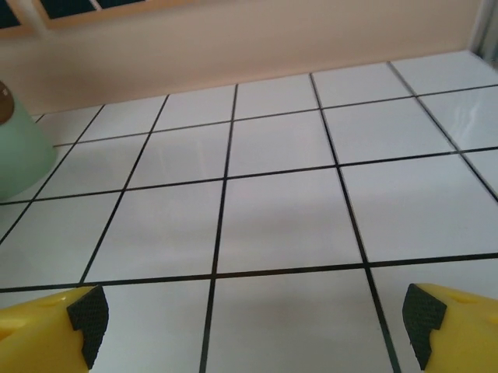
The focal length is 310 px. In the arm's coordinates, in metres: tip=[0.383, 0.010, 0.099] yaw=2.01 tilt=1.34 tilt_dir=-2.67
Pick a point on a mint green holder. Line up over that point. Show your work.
Mint green holder: at (28, 155)
Spot straight below the gripper: below the picture
Gap right in the picture ≈ -0.247 m
Gap up in the picture ≈ 0.221 m
Picture right, in the arm's axes = (cos(yaw), sin(yaw)) = (cos(2.01), sin(2.01)) = (-0.425, 0.905)
Picture up, in the arm's axes = (-sin(yaw), cos(yaw)) = (-0.905, -0.425)
Move = gap right · picture right + gap up · picture up = -0.247 · (-0.425, 0.905) + 0.221 · (-0.905, -0.425) = (-0.095, -0.317) m
New position = tip + move = (0.383, 0.010) + (-0.095, -0.317) = (0.288, -0.307) m
Distance to move = √((-0.095)² + (-0.317)²) = 0.331 m
Lined up to begin with (within 0.02 m)? 0.331 ≥ 0.02, so no
